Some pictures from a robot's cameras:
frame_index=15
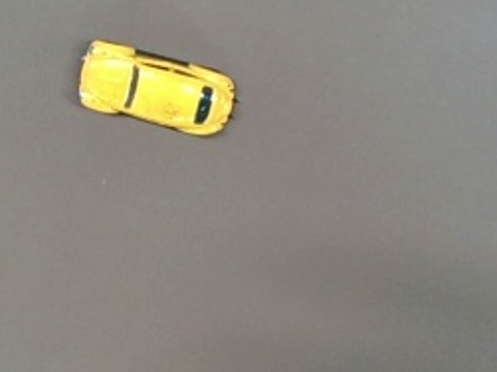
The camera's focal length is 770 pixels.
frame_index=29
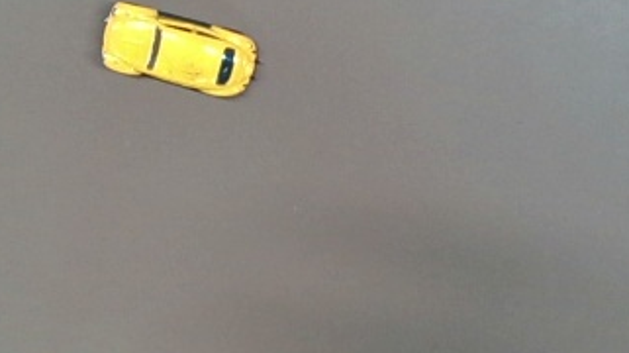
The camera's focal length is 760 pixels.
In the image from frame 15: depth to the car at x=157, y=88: 511mm
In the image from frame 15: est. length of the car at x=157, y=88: 109mm
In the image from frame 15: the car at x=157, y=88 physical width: 43mm
